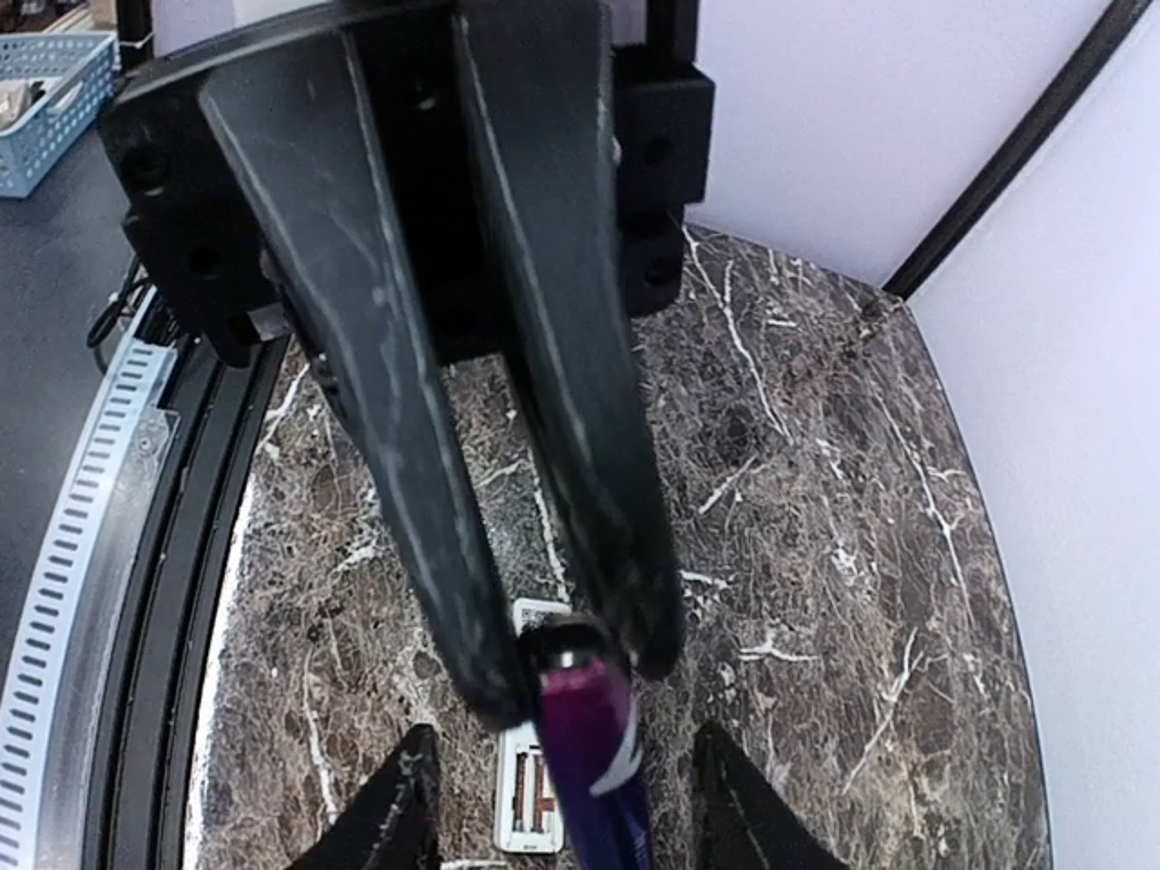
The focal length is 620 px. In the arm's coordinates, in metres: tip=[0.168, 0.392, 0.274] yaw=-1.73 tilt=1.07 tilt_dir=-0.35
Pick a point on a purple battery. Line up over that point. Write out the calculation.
Purple battery: pixel (586, 724)
Where the gripper would land: (409, 783)
Gap right in the picture ≈ -0.015 m, after correcting for the viewing angle (in raw pixels, the point is right of the landing spot)
Gap up in the picture ≈ -0.001 m
Picture right, in the arm's axes = (cos(yaw), sin(yaw)) = (cos(-1.73), sin(-1.73)) = (-0.159, -0.987)
Picture up, in the arm's axes = (-sin(yaw), cos(yaw)) = (0.987, -0.159)
Move = gap right × picture right + gap up × picture up = -0.015 × (-0.159, -0.987) + (-0.001) × (0.987, -0.159) = (0.001, 0.015) m
Goal = tip + move = (0.168, 0.392) + (0.001, 0.015) = (0.169, 0.407) m
Length of the move = √(0.001² + 0.015²) = 0.015 m
Already lined up (within 0.02 m)? 0.015 < 0.02, so yes
